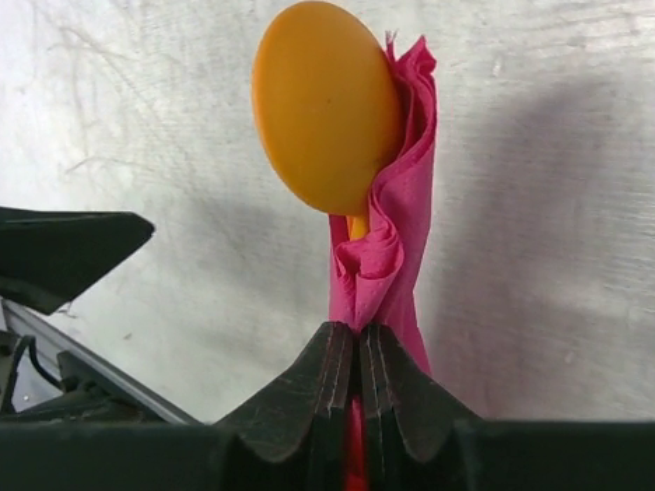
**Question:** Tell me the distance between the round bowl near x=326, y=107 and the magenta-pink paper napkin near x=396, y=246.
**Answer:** 3.6 cm.

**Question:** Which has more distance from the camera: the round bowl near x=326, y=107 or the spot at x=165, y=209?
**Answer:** The spot at x=165, y=209.

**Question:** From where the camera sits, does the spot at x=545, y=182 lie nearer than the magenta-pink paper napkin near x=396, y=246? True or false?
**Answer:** False.

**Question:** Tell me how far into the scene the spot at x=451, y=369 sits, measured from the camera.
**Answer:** 21.2 cm.

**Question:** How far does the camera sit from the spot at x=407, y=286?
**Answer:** 13.9 cm.

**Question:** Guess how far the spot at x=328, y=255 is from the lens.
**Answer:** 25.1 cm.

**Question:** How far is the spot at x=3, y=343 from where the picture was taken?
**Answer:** 24.7 cm.

